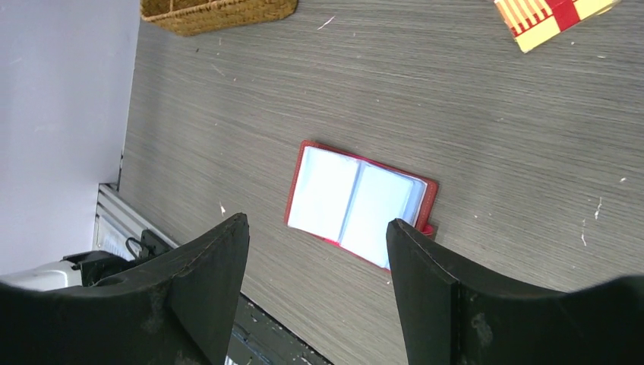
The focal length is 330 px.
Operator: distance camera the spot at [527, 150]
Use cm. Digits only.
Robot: 26.7
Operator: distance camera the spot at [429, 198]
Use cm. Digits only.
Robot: 30.9
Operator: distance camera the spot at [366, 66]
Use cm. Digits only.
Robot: 34.6
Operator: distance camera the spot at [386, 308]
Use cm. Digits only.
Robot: 34.6
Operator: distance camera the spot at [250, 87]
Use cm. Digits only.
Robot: 44.4
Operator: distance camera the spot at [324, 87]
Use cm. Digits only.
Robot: 37.7
